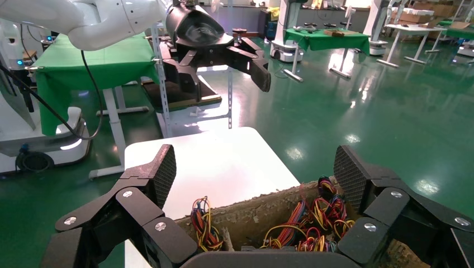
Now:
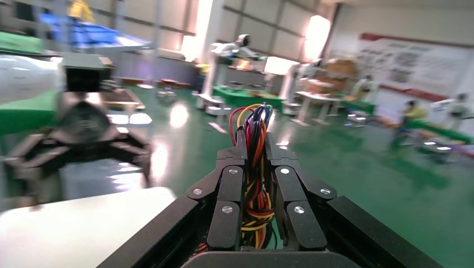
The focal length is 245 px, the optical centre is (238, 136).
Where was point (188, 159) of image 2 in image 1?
[264, 107]
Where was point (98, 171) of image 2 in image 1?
[187, 117]
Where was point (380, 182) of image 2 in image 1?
out of view
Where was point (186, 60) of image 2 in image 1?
[256, 5]
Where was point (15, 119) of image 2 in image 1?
[121, 71]
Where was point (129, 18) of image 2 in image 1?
out of view
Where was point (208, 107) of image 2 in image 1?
[281, 54]
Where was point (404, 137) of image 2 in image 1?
out of view
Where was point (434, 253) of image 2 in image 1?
out of view
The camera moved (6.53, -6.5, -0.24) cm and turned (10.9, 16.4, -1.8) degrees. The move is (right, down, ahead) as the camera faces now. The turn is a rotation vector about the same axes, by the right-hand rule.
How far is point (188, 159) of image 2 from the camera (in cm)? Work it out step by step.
Match in image 1: (264, 107)
Lens distortion: small
With the camera's turn undone = (264, 107) rotated by (-10.9, -16.4, 1.8) degrees = (193, 154)
Shift in x = 193 − 188 = 5 px, too small to triangulate
Depth by eye ≈ 280.3 cm
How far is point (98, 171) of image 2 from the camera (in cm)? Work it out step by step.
Match in image 1: (187, 117)
Lens distortion: small
With the camera's turn undone = (187, 117) rotated by (-10.9, -16.4, 1.8) degrees = (106, 162)
Shift in y = 162 − 171 = -9 px, too small to triangulate
Depth by eye ≈ 164.7 cm
